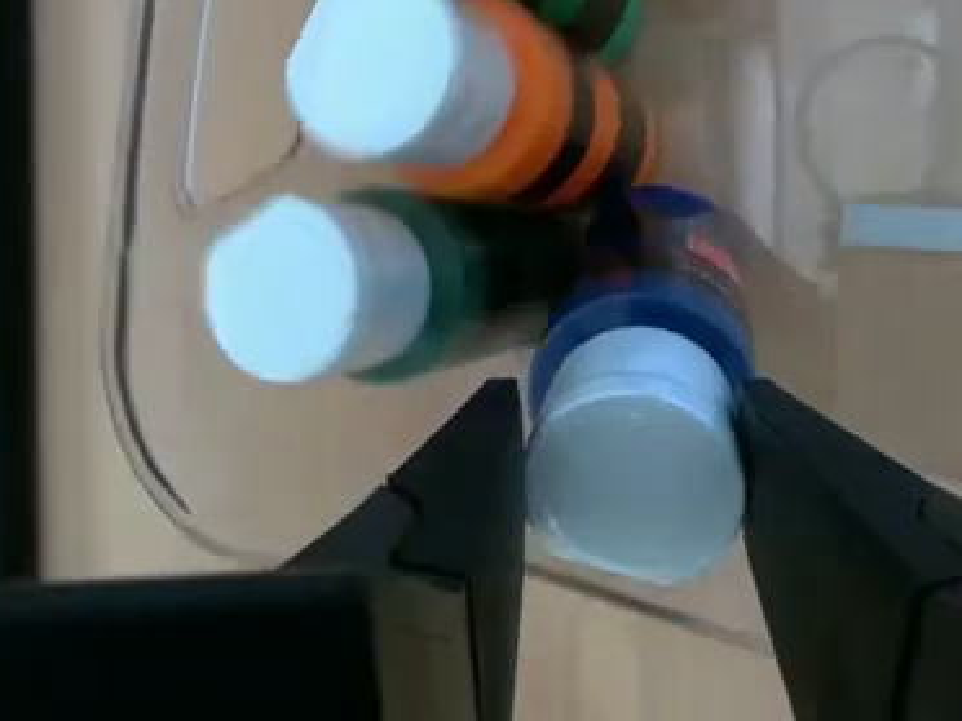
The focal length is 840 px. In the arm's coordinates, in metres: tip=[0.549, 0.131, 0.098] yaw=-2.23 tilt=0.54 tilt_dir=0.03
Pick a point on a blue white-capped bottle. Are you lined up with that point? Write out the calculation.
Blue white-capped bottle: pixel (632, 399)
Going straight down, the gripper lands at: (632, 410)
Error right in the image ~ 0.006 m
Error up in the image ~ 0.003 m
Image right, in the arm's axes = (cos(yaw), sin(yaw)) = (cos(-2.23), sin(-2.23)) = (-0.612, -0.790)
Image up, in the arm's axes = (-sin(yaw), cos(yaw)) = (0.790, -0.612)
Move = error right * image right + error up * image up = 0.006 * (-0.612, -0.790) + 0.003 * (0.790, -0.612) = (-0.001, -0.007) m
New position = tip + move = (0.549, 0.131) + (-0.001, -0.007) = (0.548, 0.124) m
Length of the move = sqrt((-0.001)**2 + (-0.007)**2) = 0.007 m
Lined up (within 0.02 m)? 0.007 < 0.02, so yes
